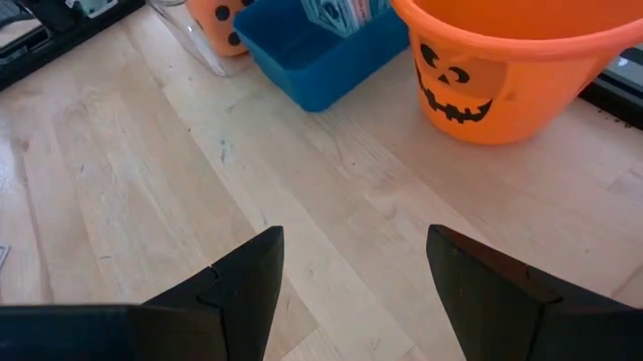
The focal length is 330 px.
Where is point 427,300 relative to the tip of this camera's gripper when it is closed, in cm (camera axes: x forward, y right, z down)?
(12.5, 6.5, 6.7)

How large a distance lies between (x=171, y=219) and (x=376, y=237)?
0.197 meters

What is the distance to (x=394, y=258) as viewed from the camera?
25.3 centimetres

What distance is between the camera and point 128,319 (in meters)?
0.035

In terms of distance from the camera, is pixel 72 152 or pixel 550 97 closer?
pixel 550 97

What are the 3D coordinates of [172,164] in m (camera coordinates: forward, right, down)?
(0.346, -0.161, -0.019)

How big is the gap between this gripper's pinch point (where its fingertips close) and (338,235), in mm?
164

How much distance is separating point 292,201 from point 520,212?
0.187m

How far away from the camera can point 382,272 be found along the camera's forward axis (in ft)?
0.820

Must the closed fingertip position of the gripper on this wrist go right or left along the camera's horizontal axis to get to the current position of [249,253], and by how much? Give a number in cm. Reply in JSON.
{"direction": "left", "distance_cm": 2.9}

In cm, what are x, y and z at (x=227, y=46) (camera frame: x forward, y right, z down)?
(38.2, -11.3, -16.1)

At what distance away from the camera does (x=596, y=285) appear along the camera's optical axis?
21.7 centimetres

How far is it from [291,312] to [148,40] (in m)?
0.441

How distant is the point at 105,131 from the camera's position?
1.287ft

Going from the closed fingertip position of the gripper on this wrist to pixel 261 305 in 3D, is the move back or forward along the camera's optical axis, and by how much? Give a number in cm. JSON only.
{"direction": "back", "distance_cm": 2.9}

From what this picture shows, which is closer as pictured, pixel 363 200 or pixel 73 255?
pixel 363 200

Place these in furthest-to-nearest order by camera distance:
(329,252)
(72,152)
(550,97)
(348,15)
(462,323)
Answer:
(72,152) → (348,15) → (329,252) → (550,97) → (462,323)

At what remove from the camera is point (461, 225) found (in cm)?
25.4

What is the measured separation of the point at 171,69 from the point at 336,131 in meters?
0.255

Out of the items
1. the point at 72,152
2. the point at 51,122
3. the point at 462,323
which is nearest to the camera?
the point at 462,323

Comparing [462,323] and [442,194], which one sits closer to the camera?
[462,323]

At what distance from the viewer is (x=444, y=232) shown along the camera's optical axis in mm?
96

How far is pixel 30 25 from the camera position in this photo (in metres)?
0.560

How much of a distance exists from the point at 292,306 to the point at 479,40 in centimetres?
21.8

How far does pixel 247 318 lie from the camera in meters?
0.071

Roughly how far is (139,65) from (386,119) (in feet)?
1.161

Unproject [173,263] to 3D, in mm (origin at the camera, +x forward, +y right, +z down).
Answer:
(290, -135, 73)
